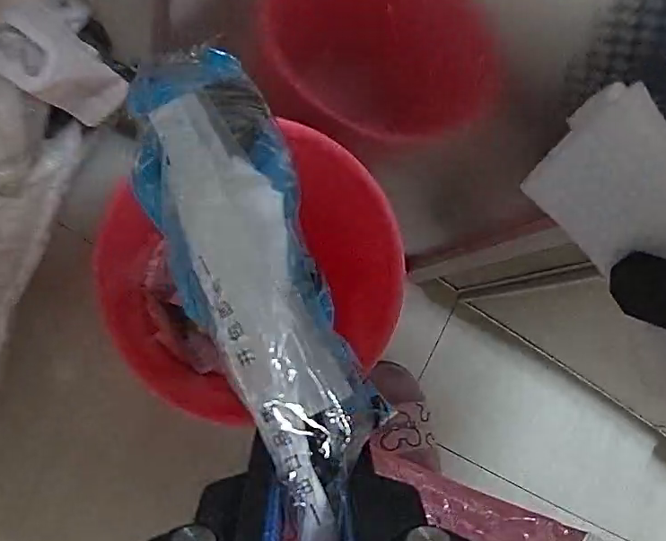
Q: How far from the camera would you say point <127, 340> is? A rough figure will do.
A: about 356 mm
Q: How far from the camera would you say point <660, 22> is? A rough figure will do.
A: about 179 mm
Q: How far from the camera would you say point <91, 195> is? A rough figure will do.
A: about 572 mm
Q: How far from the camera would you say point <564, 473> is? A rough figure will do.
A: about 712 mm
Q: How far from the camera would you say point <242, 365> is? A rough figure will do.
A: about 91 mm
